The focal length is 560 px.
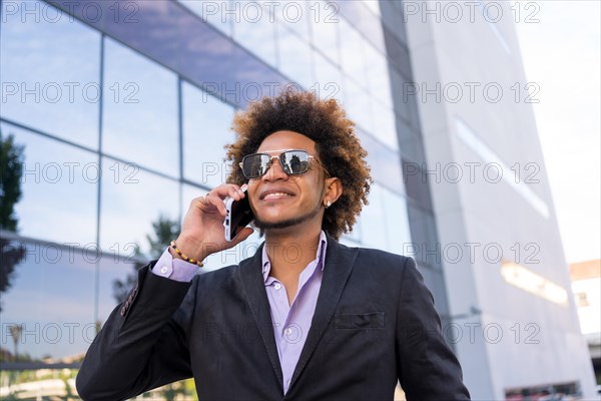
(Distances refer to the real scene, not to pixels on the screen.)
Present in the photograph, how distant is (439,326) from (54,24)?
22.8 feet

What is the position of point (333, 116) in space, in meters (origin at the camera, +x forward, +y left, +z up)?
(2.96, -0.17, 0.44)

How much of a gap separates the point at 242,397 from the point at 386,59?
58.8 feet

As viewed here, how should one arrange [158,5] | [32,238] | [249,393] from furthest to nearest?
[158,5], [32,238], [249,393]

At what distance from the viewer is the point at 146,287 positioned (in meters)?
1.84

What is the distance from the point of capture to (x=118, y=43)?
8.04 m

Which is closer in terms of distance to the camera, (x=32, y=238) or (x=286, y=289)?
(x=286, y=289)

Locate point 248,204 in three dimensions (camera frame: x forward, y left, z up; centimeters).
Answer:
(229, 21, -1)

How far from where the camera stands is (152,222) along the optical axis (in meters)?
8.00

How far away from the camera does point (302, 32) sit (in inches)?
528

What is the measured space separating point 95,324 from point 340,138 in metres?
5.26

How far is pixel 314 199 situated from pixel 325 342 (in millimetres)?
681

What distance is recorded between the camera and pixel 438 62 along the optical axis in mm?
20344

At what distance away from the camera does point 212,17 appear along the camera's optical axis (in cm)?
1019

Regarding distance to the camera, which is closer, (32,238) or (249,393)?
(249,393)

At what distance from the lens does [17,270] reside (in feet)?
20.3

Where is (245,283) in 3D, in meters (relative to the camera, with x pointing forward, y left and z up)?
(2.08, 0.20, -0.31)

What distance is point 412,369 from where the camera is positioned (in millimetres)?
1868

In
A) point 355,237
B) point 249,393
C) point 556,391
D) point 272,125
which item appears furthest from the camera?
point 556,391

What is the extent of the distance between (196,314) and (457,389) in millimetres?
935

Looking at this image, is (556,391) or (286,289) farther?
(556,391)

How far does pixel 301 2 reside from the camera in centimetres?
1359

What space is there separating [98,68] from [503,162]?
71.9ft
